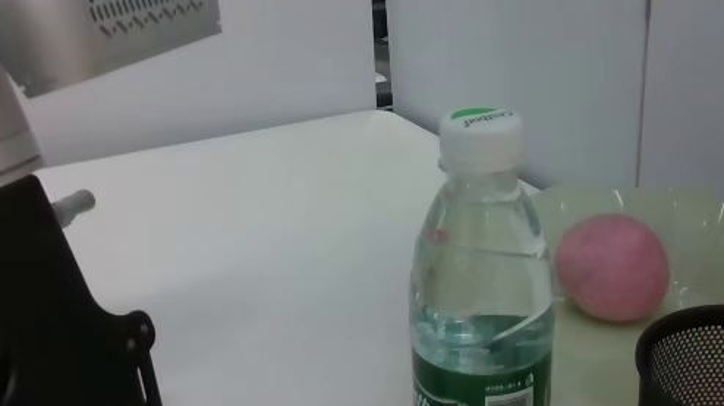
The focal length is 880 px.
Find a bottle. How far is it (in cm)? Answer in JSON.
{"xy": [479, 276], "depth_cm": 34.2}
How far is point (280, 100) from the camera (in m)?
0.92
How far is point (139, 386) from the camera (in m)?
0.37
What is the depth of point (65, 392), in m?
0.33
